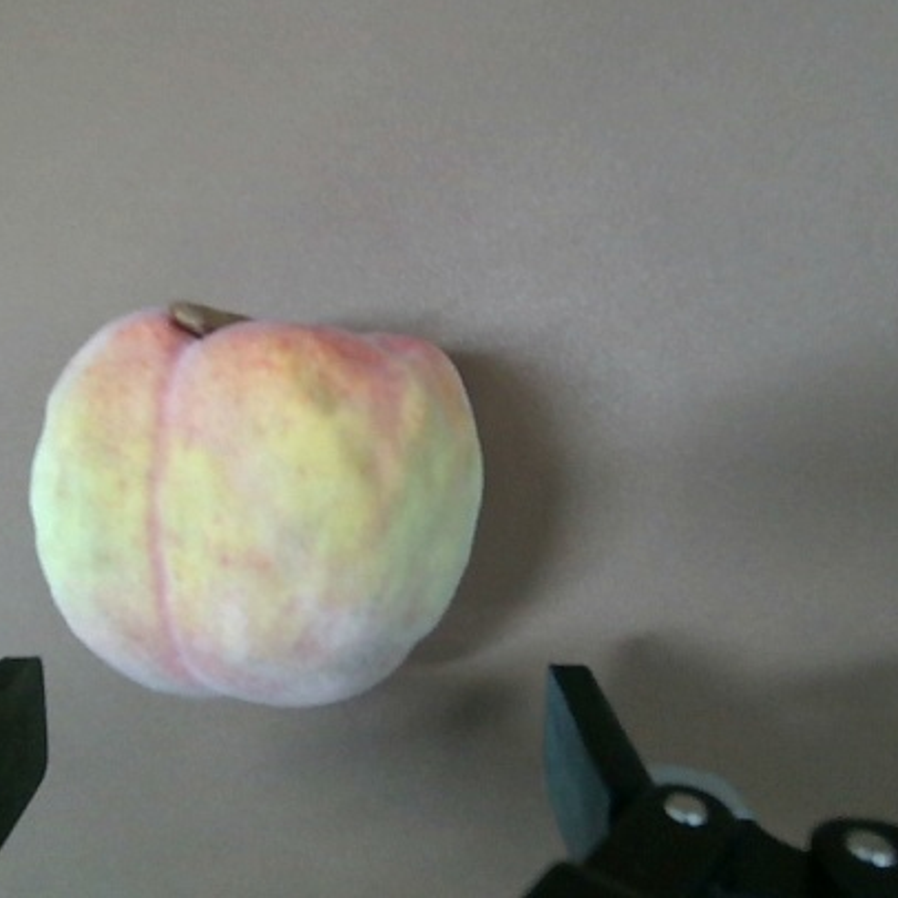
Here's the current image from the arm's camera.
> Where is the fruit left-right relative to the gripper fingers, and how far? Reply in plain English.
Looks like 4 mm left.
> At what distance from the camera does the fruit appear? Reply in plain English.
The camera is 125 mm from the fruit.
